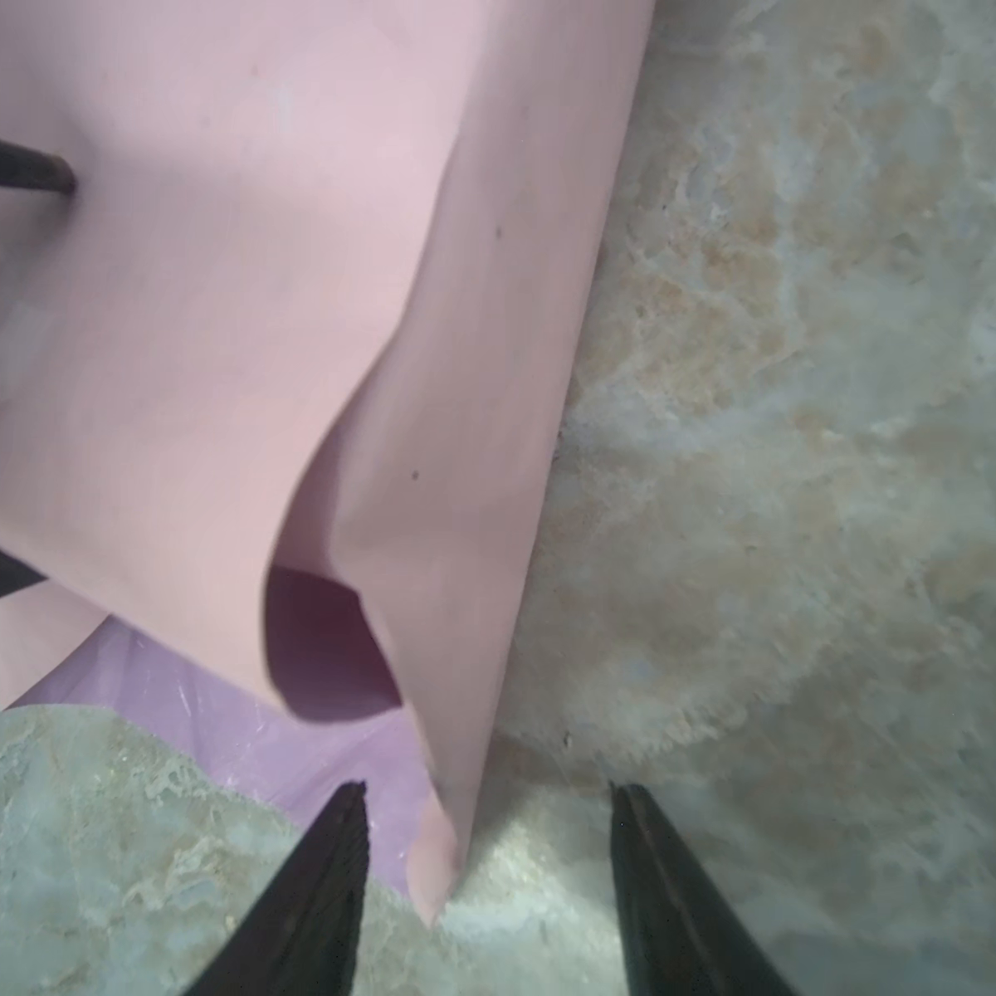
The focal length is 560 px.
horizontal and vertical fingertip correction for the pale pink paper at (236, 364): 1.2 inches to the left / 2.7 inches up
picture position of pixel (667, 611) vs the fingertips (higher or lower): higher
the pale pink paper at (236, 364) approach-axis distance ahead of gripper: 0.4 inches
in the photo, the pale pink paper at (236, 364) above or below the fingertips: above
